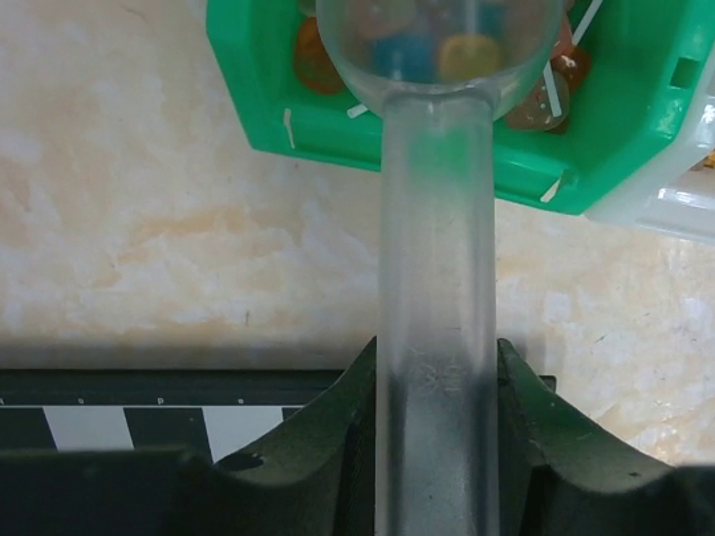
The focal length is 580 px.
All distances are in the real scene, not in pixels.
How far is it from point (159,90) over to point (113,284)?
90 millimeters
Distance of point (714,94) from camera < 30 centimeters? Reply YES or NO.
YES
